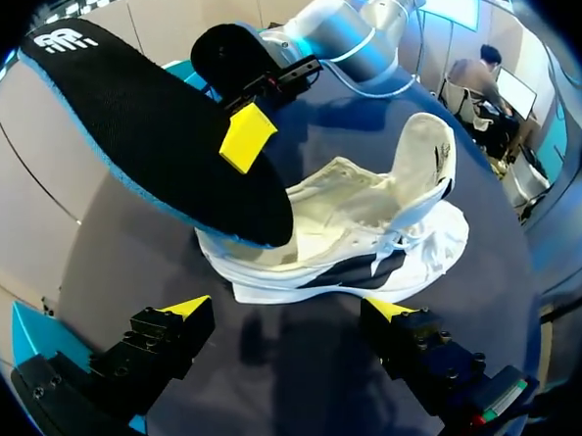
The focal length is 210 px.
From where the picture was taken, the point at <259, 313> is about 204mm away.
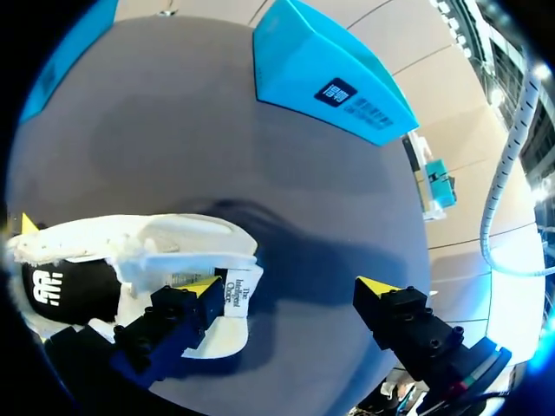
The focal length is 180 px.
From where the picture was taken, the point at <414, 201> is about 534mm away.
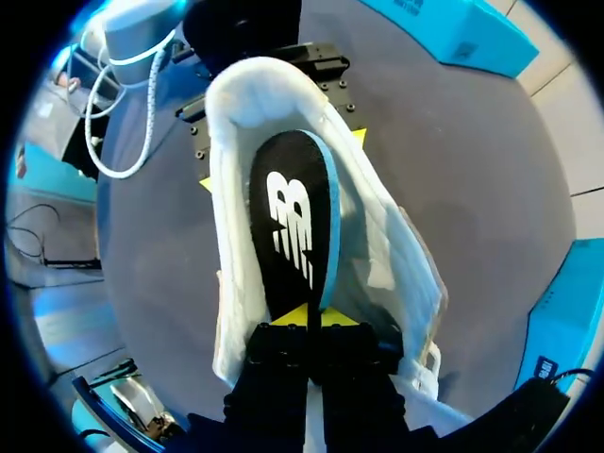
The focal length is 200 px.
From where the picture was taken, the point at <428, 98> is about 170mm away.
